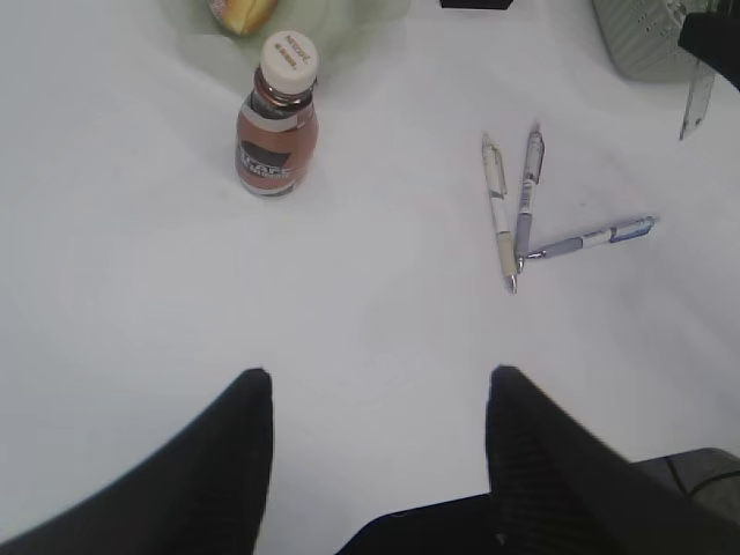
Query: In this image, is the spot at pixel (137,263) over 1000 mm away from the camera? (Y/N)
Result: N.
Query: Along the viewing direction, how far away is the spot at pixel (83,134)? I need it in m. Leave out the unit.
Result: 0.444
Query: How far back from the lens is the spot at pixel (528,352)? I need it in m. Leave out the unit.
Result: 0.491
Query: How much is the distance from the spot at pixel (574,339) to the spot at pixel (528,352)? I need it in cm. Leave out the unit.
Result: 4.6
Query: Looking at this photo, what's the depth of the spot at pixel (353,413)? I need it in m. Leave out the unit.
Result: 0.445
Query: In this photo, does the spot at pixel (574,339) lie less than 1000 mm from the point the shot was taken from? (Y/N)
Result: Y.
